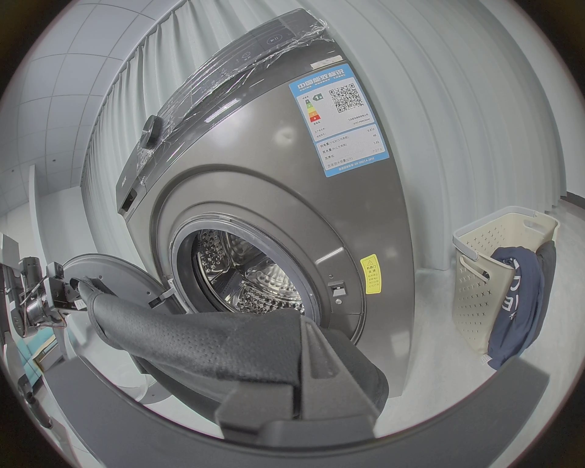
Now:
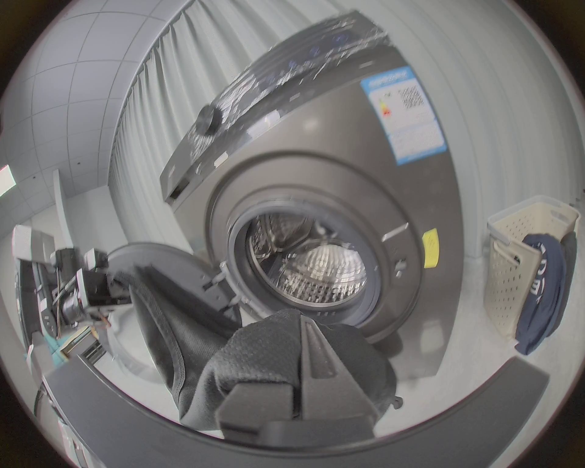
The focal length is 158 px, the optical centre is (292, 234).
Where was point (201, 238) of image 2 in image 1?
[148, 252]
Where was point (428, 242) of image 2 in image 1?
[368, 268]
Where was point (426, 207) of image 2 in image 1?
[364, 227]
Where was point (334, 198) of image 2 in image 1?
[261, 217]
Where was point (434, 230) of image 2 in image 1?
[373, 256]
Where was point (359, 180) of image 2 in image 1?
[284, 197]
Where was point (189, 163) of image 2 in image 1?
[136, 174]
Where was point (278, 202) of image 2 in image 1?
[208, 220]
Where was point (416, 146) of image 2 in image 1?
[349, 156]
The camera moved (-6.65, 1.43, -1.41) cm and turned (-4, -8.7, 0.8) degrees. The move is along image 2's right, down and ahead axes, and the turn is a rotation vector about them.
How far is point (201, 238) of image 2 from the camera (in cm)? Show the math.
Match in image 1: (148, 252)
Lens distortion: too large to triangulate
Depth ~ 36.9 cm
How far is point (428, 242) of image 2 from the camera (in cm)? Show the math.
Match in image 1: (368, 268)
Lens distortion: too large to triangulate
Depth ~ 16.8 cm
